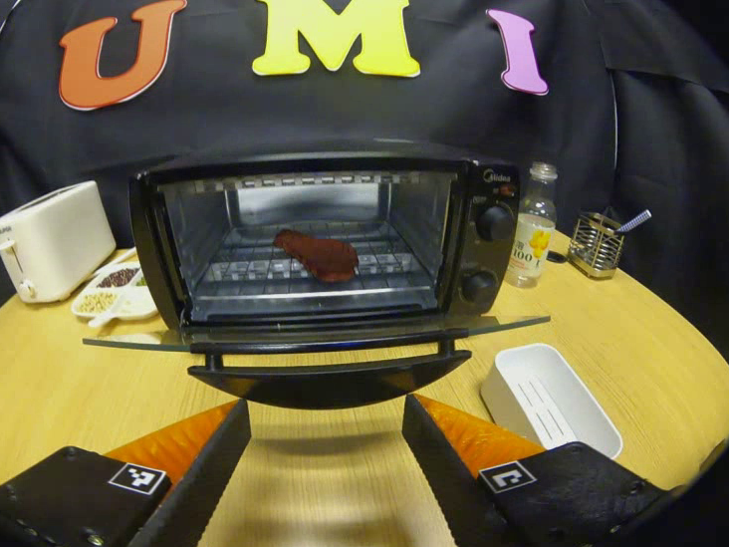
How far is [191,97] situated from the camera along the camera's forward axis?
1.430ft

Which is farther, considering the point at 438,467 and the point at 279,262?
the point at 279,262

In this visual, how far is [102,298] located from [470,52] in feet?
2.808

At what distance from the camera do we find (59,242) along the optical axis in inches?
11.41

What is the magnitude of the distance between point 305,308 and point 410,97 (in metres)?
0.527

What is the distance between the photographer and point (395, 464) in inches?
7.57

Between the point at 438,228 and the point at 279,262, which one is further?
the point at 279,262

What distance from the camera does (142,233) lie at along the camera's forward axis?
21.2 centimetres

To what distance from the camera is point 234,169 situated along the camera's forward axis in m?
0.203

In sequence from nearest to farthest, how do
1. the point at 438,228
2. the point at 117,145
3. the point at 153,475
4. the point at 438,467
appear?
the point at 153,475 < the point at 438,467 < the point at 438,228 < the point at 117,145

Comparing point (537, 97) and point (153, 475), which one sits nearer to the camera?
point (153, 475)

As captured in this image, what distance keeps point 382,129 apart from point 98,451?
2.256 ft

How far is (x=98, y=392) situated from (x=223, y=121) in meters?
0.526

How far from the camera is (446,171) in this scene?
0.780ft

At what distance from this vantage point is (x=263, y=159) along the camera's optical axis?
205 millimetres

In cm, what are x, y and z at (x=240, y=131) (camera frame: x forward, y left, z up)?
(49.4, 21.9, 29.6)

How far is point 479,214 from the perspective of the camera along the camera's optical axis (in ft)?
0.833

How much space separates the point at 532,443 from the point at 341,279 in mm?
241

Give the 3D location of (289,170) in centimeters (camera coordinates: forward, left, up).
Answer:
(21.2, 5.2, 8.4)

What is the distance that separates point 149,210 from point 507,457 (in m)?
0.280

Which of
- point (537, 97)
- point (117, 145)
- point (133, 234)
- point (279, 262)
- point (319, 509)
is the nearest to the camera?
point (319, 509)

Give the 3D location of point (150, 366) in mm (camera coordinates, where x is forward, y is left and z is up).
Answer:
(250, 207, -106)

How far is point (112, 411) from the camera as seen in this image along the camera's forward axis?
18.9cm
